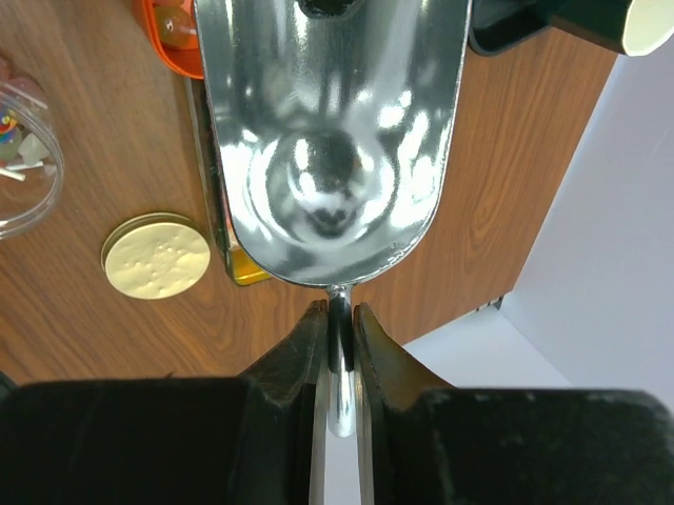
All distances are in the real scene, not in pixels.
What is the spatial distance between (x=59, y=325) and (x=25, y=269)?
6.6 centimetres

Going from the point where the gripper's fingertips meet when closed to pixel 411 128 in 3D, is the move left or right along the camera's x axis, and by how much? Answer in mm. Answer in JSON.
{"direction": "right", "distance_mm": 18}

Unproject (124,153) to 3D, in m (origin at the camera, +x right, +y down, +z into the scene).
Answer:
(-0.152, -0.073, 0.283)

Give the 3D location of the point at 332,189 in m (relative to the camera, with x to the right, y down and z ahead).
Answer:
(-0.003, -0.018, 0.107)

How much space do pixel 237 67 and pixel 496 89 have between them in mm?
399

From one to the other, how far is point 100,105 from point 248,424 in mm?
288

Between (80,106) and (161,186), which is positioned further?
(161,186)

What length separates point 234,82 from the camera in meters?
0.091

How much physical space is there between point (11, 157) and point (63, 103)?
4.4 cm

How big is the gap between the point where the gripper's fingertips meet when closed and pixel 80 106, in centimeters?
22.2

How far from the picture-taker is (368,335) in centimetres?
10.7

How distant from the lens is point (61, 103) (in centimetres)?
24.6

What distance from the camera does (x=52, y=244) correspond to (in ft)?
0.981

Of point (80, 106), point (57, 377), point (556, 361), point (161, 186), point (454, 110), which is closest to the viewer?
point (454, 110)

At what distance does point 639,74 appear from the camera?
1.586ft

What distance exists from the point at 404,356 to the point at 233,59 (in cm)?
7.5

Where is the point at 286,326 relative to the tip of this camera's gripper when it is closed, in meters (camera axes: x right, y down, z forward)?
(-0.070, 0.064, 0.357)

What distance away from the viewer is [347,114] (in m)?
0.098

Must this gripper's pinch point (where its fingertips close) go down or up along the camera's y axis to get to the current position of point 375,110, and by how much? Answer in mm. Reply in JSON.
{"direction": "up", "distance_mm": 53}

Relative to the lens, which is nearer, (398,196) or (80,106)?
(398,196)

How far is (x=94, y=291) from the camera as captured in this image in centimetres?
34.1

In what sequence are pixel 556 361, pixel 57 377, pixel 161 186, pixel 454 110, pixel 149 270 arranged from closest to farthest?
pixel 454 110, pixel 161 186, pixel 149 270, pixel 57 377, pixel 556 361

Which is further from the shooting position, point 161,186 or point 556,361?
point 556,361

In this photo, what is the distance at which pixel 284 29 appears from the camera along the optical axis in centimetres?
8.7

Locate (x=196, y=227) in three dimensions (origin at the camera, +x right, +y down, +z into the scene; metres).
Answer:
(-0.124, -0.026, 0.344)

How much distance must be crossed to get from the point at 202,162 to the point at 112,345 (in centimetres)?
20.6

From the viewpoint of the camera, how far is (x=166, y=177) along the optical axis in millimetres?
309
